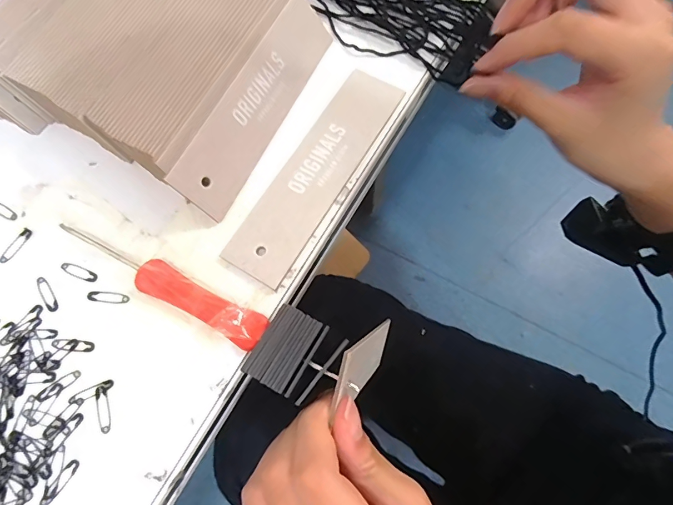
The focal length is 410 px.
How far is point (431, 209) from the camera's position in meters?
1.012

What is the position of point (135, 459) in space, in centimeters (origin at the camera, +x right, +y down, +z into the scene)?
(-8.0, 8.2, 16.5)

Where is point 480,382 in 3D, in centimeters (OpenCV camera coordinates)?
(16.0, 14.5, 46.0)

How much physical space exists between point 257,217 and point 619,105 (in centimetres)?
18.4

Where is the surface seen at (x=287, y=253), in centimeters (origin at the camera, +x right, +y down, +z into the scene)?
(-2.3, 0.0, 19.0)

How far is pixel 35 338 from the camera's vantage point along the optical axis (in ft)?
0.596

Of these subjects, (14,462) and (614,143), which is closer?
(14,462)

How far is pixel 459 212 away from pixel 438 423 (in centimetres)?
66.0

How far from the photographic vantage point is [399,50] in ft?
0.756

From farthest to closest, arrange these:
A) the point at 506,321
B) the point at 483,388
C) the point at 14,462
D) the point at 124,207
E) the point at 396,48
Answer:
1. the point at 506,321
2. the point at 483,388
3. the point at 396,48
4. the point at 124,207
5. the point at 14,462

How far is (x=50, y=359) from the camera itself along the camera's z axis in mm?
178

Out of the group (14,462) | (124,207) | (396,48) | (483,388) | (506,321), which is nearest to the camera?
(14,462)

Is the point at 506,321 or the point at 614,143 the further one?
the point at 506,321

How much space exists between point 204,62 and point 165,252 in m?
0.093

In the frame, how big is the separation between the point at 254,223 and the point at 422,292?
827 millimetres

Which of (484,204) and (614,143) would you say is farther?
(484,204)

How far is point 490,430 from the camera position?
42.7cm

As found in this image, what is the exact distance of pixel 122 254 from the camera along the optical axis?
19.5 cm

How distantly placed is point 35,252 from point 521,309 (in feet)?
3.095

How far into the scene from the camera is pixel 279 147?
213mm

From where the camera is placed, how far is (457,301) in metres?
0.959

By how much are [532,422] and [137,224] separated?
0.414m

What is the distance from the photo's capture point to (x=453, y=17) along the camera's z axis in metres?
0.235
